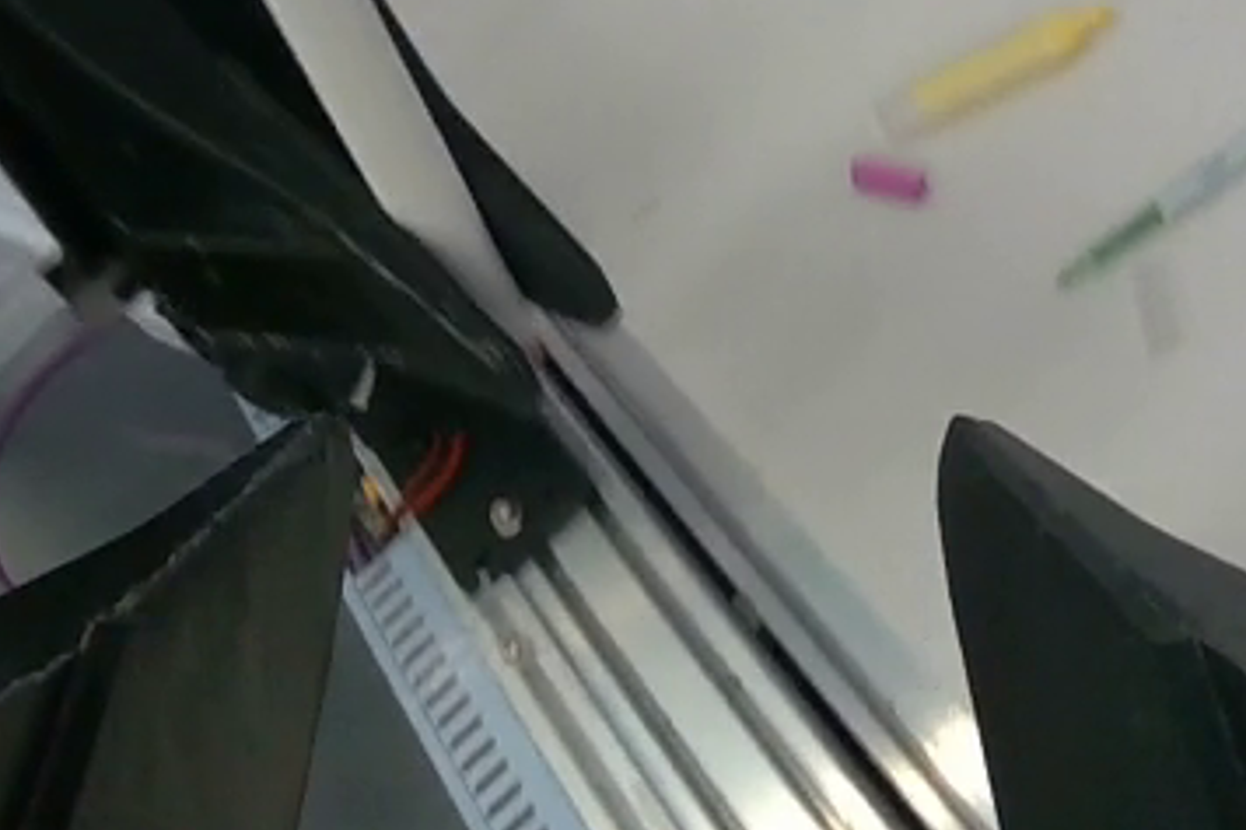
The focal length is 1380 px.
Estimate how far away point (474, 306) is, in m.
0.21
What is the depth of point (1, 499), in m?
0.74
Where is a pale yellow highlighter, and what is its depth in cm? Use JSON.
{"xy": [1044, 43], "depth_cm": 55.8}
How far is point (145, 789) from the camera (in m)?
0.09
